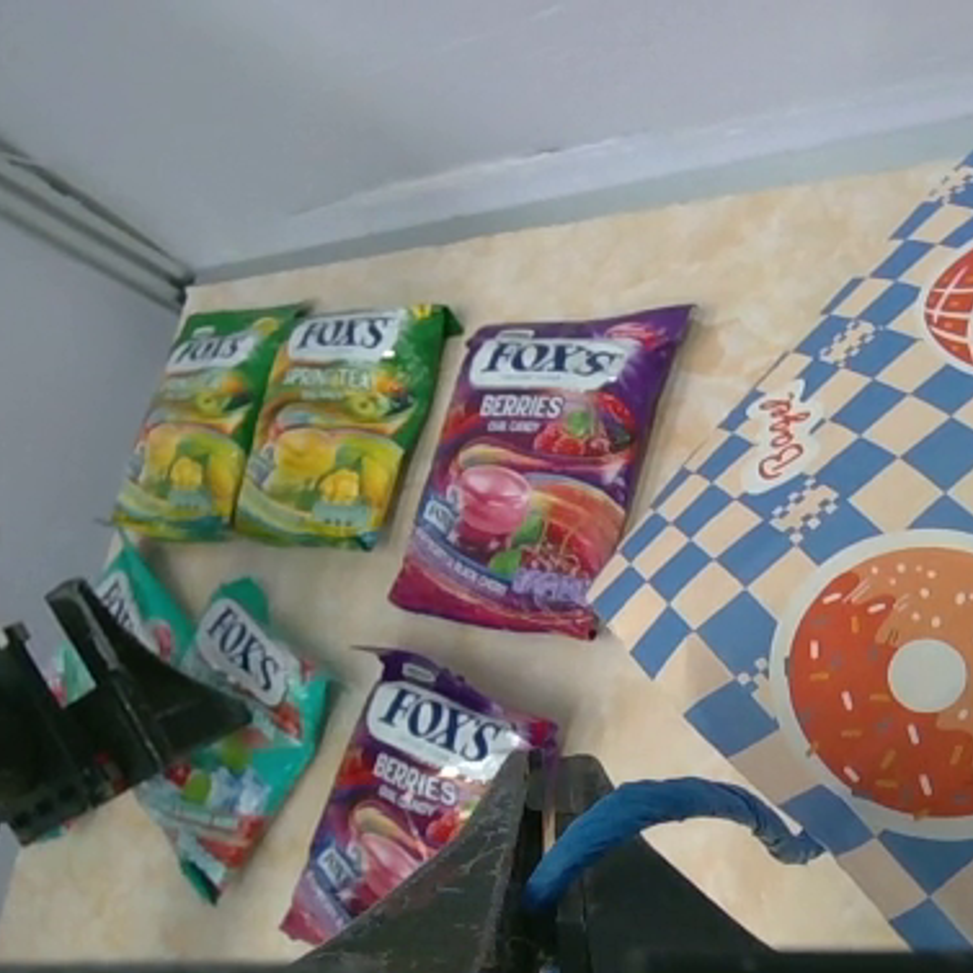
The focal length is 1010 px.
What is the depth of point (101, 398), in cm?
77.6
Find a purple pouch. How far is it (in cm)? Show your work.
Location: (522, 514)
Edge pixels: (488, 625), (580, 324)
Apparent size = √((580 − 488)² + (625 − 324)²) = 315 px
True size ≈ 15.3 cm
Distance = focal length × true size / apparent size = 1010 × 15.3 / 315 = 49.1 cm
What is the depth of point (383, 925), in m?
0.08
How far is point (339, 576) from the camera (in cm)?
57.7
